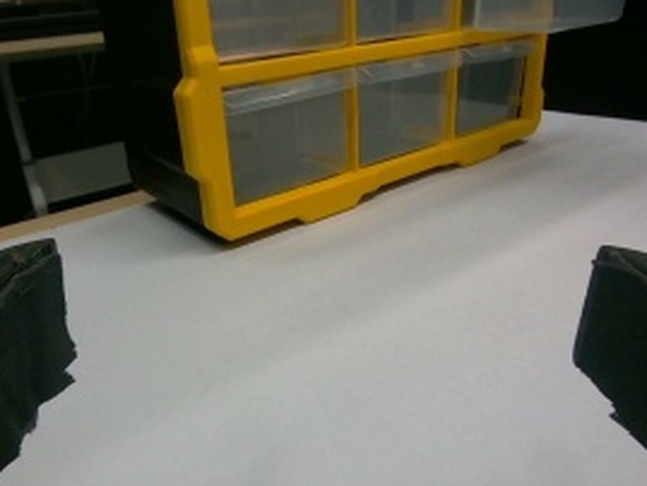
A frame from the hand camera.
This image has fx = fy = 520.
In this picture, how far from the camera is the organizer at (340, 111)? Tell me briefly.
It's 40 cm away.

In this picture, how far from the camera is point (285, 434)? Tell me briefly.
It's 20 cm away.

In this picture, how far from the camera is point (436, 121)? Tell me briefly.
It's 48 cm away.

